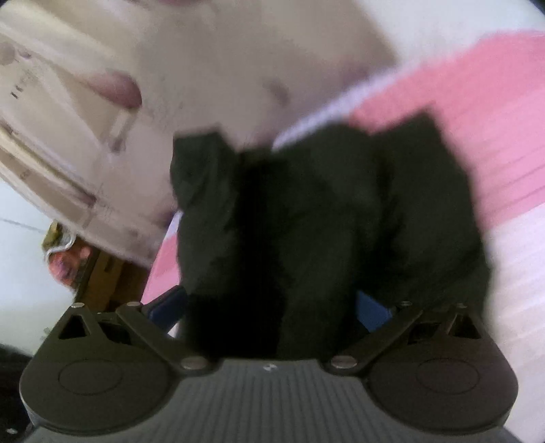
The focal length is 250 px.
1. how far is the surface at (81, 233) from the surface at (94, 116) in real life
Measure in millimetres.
674
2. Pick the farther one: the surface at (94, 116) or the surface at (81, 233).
surface at (81, 233)
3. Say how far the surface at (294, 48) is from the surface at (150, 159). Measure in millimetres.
541
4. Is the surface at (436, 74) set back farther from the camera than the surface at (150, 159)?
no
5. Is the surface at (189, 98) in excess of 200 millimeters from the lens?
yes
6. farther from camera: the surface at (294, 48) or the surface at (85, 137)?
surface at (85, 137)
